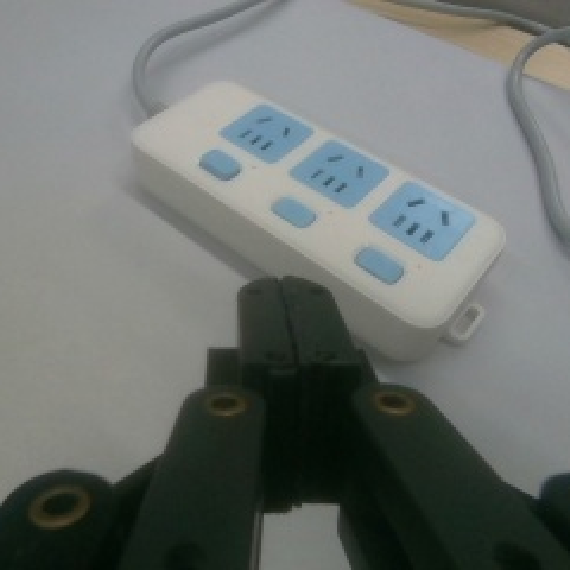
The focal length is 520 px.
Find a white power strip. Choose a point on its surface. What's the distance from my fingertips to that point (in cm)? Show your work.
Where the fingertips would meet: pixel (275, 315), depth: about 11.2 cm
White power strip: pixel (328, 217), depth: about 21.5 cm
Forward = object depth - fingertip depth = 21.5 - 11.2 = 10.3 cm
Right of the fingertips: about 3.1 cm
Down from the fingertips: about -3.5 cm
Total distance = sqrt(forward^2 + right^2 + down^2) = sqrt(10.3^2 + 3.1^2 + (-3.5)^2) = 11.3 cm
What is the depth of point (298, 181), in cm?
22.7
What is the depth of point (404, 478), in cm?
5.7
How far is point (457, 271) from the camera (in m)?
0.199
